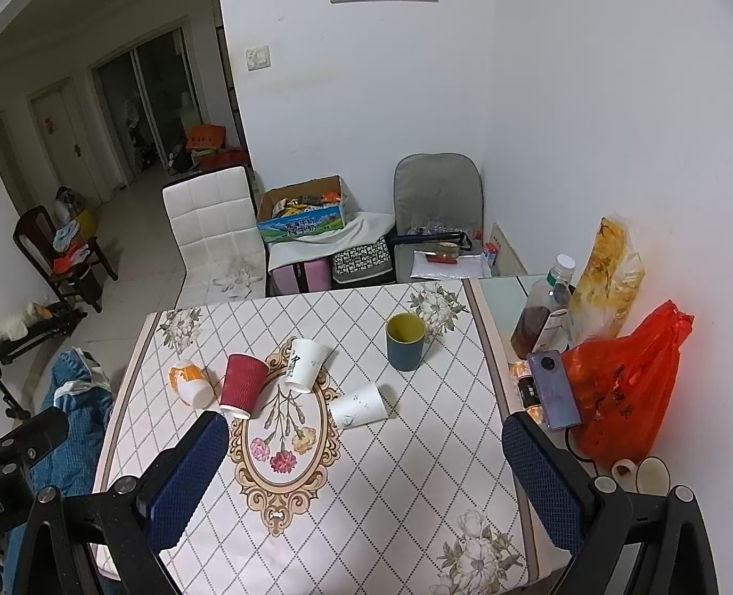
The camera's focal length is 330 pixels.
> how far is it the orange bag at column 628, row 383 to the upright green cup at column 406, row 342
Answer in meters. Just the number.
0.430
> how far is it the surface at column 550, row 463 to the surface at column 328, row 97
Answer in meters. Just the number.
1.369
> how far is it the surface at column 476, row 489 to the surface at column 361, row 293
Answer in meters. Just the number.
0.521
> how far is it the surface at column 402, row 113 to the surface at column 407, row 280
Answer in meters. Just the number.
0.702
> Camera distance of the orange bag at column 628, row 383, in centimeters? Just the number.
40.0
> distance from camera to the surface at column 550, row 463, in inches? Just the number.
3.0
